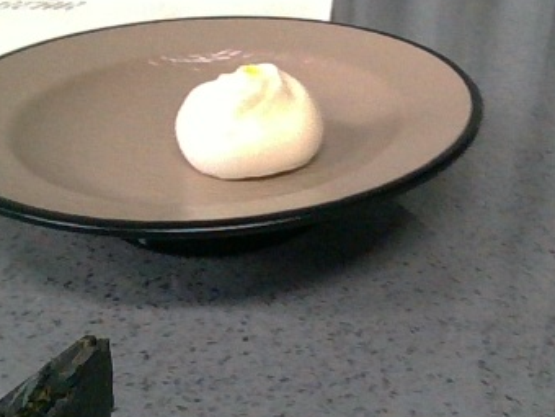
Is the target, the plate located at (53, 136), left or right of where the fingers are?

left

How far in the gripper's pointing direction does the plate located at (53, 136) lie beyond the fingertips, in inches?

7.0

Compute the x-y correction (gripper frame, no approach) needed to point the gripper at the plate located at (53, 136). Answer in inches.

left by 4.6; down by 1.6

